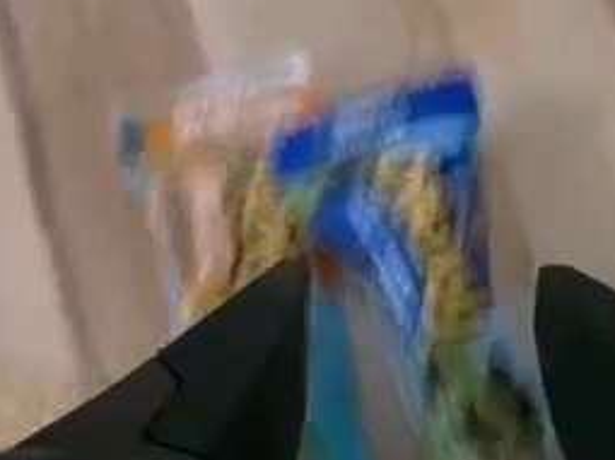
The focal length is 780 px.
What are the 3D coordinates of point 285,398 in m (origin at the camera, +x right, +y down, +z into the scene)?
(-0.002, 0.019, 0.090)

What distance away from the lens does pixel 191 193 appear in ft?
0.520

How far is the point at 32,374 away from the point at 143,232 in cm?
3.5

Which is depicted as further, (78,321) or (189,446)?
(78,321)

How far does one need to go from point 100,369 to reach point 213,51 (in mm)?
72

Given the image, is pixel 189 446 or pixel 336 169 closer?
pixel 189 446

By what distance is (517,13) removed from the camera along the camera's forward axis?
6.60 inches

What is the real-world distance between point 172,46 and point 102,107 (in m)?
0.020

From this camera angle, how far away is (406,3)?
0.562ft

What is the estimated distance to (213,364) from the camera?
0.076m

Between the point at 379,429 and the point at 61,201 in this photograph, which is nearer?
the point at 379,429

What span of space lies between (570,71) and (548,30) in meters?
0.011

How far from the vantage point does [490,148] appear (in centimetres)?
16.2

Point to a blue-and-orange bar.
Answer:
(362, 198)

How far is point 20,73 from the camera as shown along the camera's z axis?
7.07 inches

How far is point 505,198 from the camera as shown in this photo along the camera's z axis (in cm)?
16.0

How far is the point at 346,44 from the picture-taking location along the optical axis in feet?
0.561

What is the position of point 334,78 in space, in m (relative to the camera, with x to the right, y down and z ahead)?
(0.006, -0.033, 0.169)
